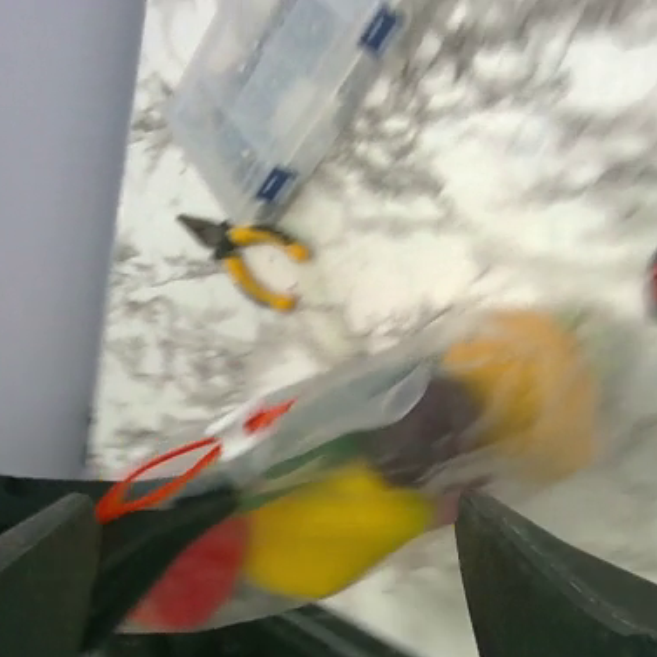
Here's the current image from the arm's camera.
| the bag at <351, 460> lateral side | right |
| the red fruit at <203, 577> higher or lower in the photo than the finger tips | lower |
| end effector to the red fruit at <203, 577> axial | 2.2in |
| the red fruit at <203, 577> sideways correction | left 1.4in |
